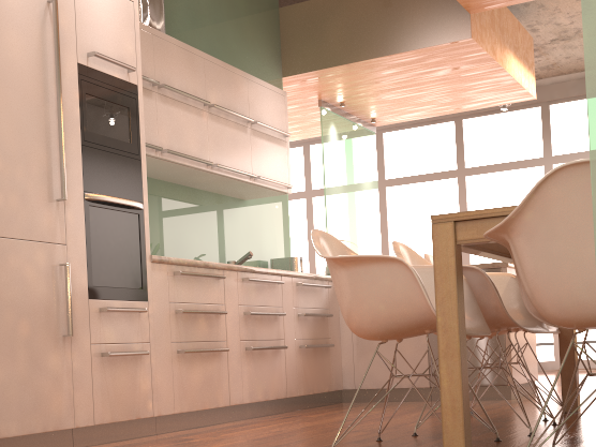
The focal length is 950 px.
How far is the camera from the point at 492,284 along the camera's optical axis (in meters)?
3.84

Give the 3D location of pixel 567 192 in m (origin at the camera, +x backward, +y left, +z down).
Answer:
(-2.68, -0.74, -0.08)

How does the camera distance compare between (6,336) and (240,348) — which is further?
(240,348)

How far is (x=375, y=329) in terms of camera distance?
135 inches

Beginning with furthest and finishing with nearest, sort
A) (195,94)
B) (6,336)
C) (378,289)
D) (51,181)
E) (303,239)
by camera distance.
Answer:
(303,239) → (195,94) → (51,181) → (6,336) → (378,289)

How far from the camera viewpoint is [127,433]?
4378 mm

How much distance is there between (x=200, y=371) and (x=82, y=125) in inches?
58.2

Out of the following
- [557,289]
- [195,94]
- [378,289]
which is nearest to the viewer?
[557,289]

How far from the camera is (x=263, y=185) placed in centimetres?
660

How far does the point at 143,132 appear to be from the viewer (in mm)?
4775

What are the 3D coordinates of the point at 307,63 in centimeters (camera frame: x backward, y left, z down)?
(-785, -7, -127)

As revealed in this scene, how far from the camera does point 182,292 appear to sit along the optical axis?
4934mm

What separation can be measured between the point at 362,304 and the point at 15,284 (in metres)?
1.44

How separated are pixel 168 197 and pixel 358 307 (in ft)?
9.87

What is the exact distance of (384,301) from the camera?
336cm

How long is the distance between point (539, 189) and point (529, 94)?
21.5 feet

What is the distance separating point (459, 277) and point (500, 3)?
441 cm

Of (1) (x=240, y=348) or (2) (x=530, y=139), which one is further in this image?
(2) (x=530, y=139)

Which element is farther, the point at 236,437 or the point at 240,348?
the point at 240,348

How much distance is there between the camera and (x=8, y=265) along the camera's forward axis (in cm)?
378

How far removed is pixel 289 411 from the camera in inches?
233

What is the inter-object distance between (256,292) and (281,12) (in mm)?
3161

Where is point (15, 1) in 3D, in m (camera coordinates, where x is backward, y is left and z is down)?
(-4.04, 1.19, -0.93)
